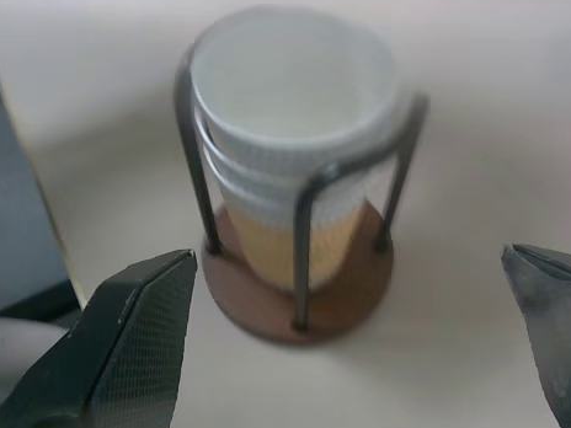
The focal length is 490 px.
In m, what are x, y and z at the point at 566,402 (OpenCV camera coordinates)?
(0.046, 0.031, 0.076)

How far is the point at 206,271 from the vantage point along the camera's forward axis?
26.7 centimetres

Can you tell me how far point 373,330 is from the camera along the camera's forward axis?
0.25 meters

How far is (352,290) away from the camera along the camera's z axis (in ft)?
0.86

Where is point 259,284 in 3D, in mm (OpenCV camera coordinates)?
(-14, 38, 261)

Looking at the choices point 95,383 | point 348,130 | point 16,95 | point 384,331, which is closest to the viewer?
point 95,383

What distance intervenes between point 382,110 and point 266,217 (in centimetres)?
6.0

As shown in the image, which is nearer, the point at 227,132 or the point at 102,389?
the point at 102,389

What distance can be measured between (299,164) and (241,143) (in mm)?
20

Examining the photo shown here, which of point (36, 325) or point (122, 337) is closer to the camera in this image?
point (122, 337)

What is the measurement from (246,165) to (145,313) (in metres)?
0.10

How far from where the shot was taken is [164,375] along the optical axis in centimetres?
8.0

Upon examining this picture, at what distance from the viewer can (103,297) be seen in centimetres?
7.4

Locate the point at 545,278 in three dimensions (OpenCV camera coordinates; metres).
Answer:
(0.045, 0.011, 0.082)

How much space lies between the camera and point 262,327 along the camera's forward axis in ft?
0.82

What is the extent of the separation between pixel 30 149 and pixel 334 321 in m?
0.23

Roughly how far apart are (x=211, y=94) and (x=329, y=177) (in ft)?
0.16

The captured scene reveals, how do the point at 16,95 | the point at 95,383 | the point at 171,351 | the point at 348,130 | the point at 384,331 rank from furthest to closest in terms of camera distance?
the point at 16,95 → the point at 384,331 → the point at 348,130 → the point at 171,351 → the point at 95,383

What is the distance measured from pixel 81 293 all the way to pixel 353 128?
0.19m

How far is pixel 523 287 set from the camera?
0.09 meters

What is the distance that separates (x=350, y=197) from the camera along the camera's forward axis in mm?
187

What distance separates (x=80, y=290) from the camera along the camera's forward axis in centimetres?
27.0
